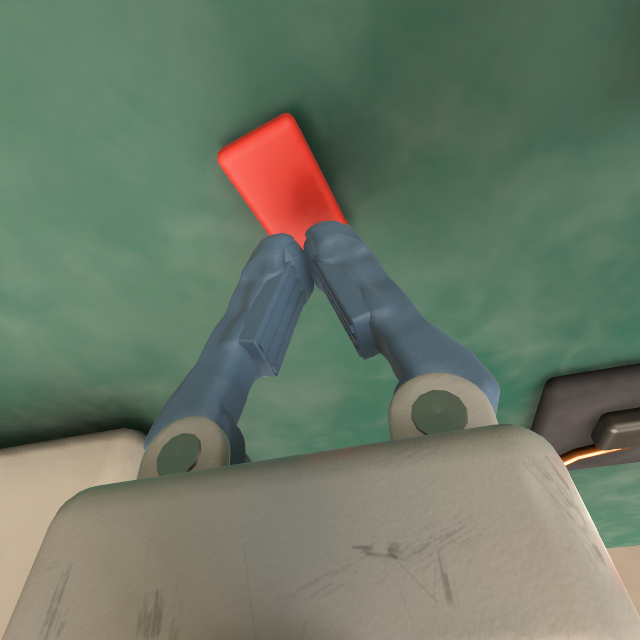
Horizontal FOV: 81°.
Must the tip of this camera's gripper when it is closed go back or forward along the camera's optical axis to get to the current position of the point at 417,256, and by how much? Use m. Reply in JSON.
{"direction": "forward", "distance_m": 0.036}

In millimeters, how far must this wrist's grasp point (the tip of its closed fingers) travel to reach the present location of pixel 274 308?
30

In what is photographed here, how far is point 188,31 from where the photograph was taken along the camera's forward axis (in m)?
0.10

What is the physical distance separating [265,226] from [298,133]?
34 millimetres

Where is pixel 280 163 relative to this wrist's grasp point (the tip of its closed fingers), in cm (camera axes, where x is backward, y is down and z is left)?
(0.3, -2.8, 0.9)

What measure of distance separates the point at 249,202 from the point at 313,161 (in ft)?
0.09

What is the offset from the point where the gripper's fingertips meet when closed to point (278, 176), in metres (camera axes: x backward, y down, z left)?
(-0.001, -0.025, 0.010)

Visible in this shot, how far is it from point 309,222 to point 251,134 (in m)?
0.03

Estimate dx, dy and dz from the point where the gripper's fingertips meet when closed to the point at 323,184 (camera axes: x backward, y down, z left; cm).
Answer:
(-0.4, -2.4, -0.5)

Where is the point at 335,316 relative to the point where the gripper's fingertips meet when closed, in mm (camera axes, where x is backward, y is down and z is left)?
(-61, 20, -11)

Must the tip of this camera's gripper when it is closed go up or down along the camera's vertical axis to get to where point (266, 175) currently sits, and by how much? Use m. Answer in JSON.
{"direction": "up", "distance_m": 0.026}

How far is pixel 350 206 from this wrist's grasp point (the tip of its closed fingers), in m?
0.03

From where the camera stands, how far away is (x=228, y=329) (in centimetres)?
9.5

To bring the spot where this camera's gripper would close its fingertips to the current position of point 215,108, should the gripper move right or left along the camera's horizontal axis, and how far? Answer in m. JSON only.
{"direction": "left", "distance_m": 0.028}

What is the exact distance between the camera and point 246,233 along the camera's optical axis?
14.6 cm

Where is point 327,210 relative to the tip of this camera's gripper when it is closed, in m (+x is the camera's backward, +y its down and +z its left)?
(-0.010, -0.017, -0.006)

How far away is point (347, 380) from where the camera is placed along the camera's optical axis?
22.2 centimetres

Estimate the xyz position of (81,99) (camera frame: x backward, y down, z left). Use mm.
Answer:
(-111, -66, 71)

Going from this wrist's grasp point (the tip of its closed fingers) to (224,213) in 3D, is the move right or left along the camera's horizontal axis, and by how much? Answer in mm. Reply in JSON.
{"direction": "left", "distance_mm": 32}

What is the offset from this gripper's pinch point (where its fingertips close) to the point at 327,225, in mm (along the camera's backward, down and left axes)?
(15, -5, -6)
